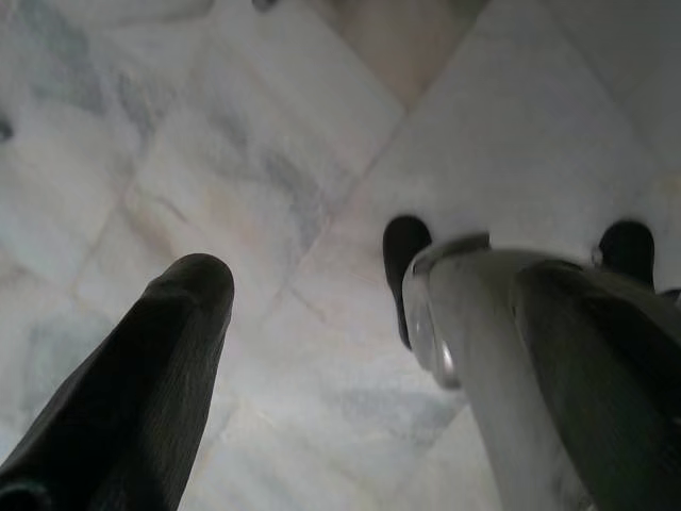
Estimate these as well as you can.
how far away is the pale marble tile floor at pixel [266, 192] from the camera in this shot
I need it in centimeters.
approx. 57.3 cm

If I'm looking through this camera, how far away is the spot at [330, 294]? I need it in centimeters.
approx. 58.5 cm

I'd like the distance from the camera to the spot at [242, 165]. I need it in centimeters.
approx. 57.0 cm

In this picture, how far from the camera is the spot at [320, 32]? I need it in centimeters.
approx. 53.8 cm

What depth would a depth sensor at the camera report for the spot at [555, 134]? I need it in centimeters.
approx. 53.1 cm

